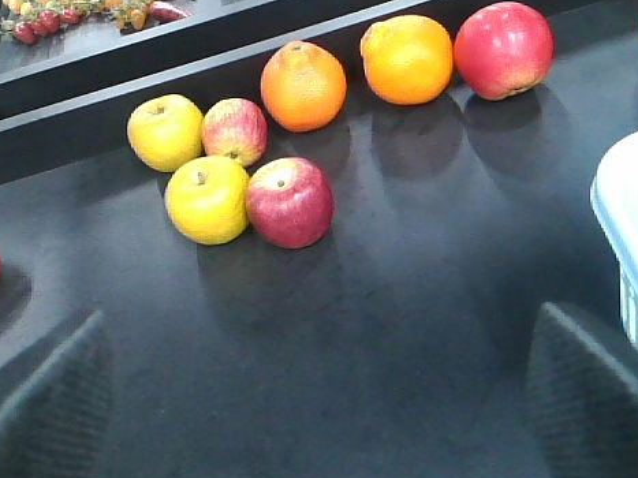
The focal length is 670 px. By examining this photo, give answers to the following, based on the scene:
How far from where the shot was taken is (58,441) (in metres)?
0.111

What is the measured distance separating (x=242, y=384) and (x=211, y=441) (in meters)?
0.047

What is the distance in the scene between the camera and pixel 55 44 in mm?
997

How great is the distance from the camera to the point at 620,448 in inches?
3.67

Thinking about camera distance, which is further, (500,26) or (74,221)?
(74,221)

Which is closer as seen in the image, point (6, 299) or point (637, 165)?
point (637, 165)

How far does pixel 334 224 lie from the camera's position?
0.624m

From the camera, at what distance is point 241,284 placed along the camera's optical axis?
1.973 feet

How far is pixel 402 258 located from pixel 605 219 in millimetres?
221

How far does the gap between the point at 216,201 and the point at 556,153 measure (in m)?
0.314

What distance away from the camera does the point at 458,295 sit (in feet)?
1.774

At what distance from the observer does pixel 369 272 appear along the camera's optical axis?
576 mm

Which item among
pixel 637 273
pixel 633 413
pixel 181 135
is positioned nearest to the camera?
pixel 633 413

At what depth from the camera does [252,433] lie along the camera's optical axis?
1.657 ft

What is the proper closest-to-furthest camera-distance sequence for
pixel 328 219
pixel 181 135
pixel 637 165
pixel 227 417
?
pixel 637 165, pixel 227 417, pixel 328 219, pixel 181 135

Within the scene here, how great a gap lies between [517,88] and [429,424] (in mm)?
341

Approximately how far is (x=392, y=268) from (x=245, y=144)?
8.04 inches

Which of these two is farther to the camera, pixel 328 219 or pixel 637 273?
pixel 328 219

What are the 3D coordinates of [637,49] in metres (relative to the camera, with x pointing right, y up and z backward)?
(0.330, 0.196, -0.689)

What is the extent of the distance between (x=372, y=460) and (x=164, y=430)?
6.33 inches

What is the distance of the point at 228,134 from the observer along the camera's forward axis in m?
0.665

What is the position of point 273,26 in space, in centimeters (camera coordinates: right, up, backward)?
(-5.6, 26.3, -81.9)

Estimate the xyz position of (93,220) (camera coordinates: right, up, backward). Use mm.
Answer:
(-235, 20, -709)
